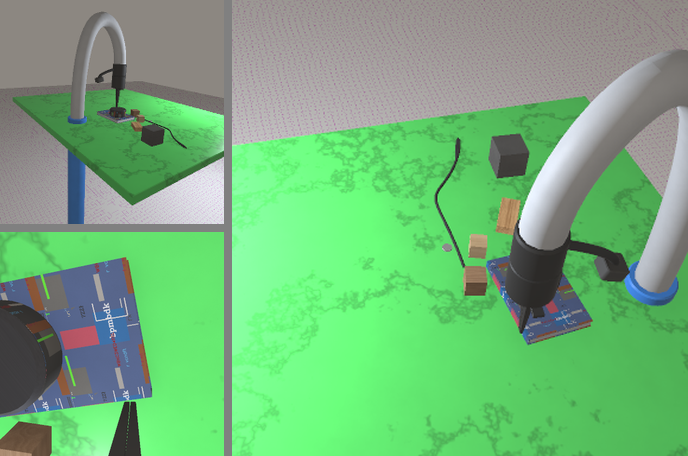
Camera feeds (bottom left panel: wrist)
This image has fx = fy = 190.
how much farther the cube located at <25, 441> is than the spot at pixel <188, 241> - 5.3 cm
additional distance the spot at pixel <119, 402> beyond the spot at pixel <104, 250> - 3.5 cm
the book located at <82, 331> depth value - 16.4 cm
distance camera to the spot at pixel <110, 330> - 15.8 cm
the spot at pixel <189, 436> depth value - 18.8 cm
camera depth of the spot at pixel <211, 301> - 15.0 cm
the spot at pixel <190, 245> distance from viewpoint - 14.3 cm
